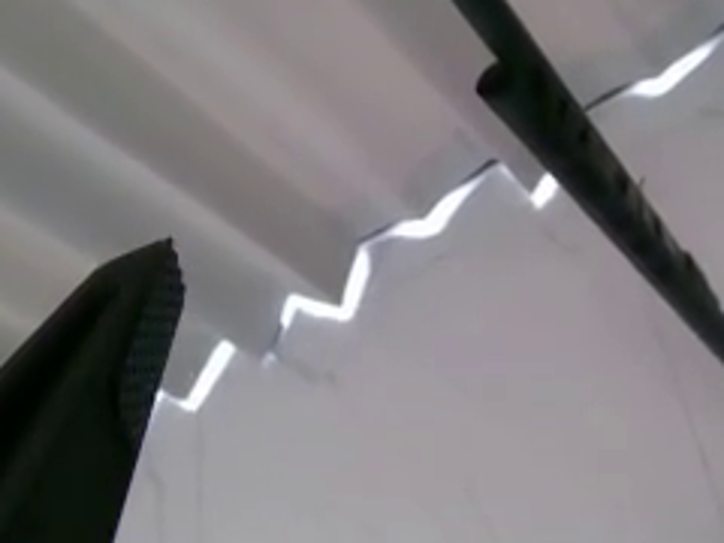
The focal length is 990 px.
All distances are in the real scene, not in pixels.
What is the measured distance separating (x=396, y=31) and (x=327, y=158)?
0.27m

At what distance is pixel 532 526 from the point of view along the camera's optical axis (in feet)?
3.96

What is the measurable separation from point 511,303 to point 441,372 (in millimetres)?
142

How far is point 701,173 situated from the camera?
1307mm

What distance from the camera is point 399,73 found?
52.11 inches

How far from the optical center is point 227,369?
171.4cm

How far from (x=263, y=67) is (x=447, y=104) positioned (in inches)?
9.89

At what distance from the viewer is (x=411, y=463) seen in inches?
54.06

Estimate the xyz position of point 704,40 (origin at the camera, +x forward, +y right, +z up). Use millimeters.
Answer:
(1367, 492, 332)

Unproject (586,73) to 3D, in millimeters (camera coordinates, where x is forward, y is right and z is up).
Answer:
(1398, 327, 286)

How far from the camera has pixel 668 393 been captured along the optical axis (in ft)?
3.87

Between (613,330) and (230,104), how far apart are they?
0.60 metres

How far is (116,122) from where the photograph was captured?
1319mm

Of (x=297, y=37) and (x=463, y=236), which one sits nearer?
(x=297, y=37)

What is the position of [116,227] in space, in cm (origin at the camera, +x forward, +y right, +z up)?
(144.9, -34.2, 6.2)

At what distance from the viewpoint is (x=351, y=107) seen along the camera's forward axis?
4.531 feet

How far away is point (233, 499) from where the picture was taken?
1556 mm

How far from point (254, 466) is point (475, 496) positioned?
41.9cm

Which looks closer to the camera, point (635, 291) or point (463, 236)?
point (635, 291)

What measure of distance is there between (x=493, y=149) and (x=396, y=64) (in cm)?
21.2
